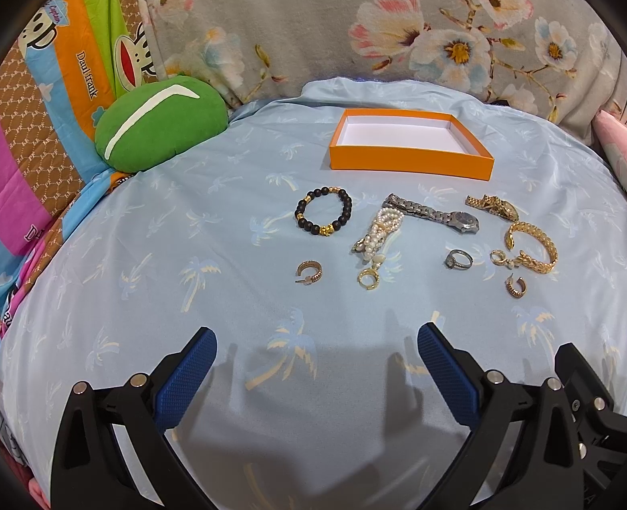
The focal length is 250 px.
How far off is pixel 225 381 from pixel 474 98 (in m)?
0.65

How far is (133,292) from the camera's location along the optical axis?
18.3 centimetres

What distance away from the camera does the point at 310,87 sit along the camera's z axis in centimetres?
47.7

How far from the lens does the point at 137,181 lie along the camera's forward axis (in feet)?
1.28

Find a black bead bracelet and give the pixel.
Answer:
(323,210)

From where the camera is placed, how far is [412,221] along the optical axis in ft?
0.67

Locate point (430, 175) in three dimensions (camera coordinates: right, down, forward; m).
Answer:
(0.138, -0.094, 0.258)

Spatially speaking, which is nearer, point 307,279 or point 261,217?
point 307,279

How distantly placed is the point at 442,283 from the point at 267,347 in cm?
12.3

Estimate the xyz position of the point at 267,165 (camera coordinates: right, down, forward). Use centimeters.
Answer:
(-6.3, -12.3, 32.2)

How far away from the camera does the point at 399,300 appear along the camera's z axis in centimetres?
15.1

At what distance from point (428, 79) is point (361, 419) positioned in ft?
2.19

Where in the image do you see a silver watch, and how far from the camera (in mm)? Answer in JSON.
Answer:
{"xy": [435, 215], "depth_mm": 200}

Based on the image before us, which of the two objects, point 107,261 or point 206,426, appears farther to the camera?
point 107,261

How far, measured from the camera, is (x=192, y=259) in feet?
0.67

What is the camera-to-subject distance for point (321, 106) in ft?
1.58

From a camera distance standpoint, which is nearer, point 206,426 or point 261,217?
point 206,426

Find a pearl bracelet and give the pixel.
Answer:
(378, 231)

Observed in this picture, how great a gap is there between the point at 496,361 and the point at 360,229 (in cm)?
14.6

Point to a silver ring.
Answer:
(459, 259)

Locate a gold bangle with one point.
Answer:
(533,247)

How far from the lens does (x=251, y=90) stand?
537 millimetres

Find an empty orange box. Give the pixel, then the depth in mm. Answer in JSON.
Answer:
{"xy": [411, 159], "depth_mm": 255}
